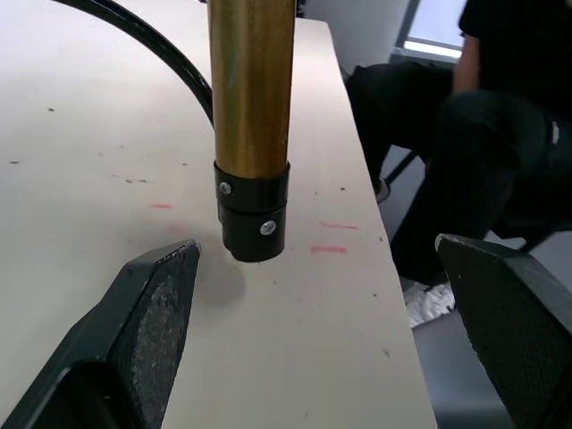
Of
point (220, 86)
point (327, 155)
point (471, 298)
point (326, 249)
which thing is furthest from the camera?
point (327, 155)

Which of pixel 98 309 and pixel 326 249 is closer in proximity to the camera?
pixel 98 309

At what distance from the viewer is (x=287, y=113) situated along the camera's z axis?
0.387 ft

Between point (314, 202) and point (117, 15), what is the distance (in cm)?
12.9

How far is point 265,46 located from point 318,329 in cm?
10.5

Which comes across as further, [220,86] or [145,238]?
[145,238]

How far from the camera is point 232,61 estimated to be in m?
0.104

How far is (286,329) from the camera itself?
0.459 ft

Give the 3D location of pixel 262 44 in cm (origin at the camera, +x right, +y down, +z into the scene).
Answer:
(-0.7, -4.8, 10.1)

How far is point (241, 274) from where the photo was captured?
0.157 m

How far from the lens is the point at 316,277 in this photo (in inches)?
6.46

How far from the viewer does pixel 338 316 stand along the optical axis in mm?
149

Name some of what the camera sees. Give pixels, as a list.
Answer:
- seated person [500, 117]

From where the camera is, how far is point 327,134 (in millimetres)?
265

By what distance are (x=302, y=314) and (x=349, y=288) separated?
0.091 feet

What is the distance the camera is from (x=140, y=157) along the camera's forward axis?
21.0 cm

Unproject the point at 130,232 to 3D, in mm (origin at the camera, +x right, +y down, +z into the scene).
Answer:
(-73, 9, 165)

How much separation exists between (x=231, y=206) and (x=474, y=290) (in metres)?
0.082
